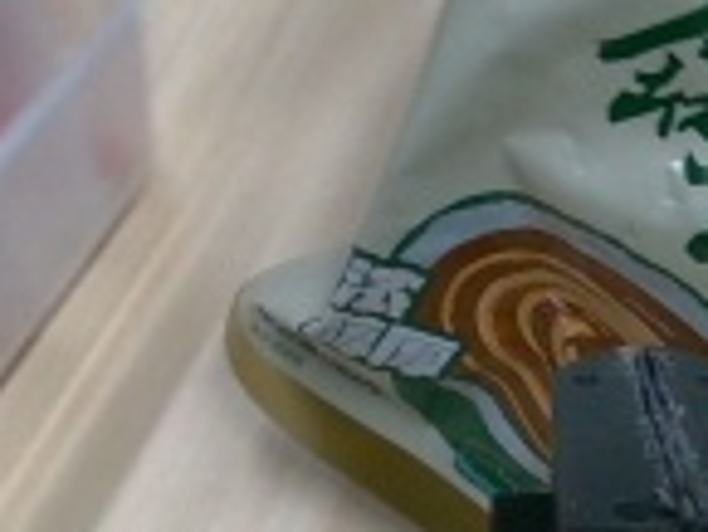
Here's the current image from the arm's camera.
What depth would a depth sensor at the camera report for the point at column 583, row 168 (centimeters)? Digits only.
13.9
What depth would a depth sensor at the camera report for the point at column 46, row 392 (centimeters)? Digits only.
21.1
What depth would a depth sensor at the camera report for the point at column 368, row 305 (centimeters)? Digits only.
16.4
What depth would a depth sensor at the camera report for the point at column 114, row 441 (centimeters)? Digits only.
20.4
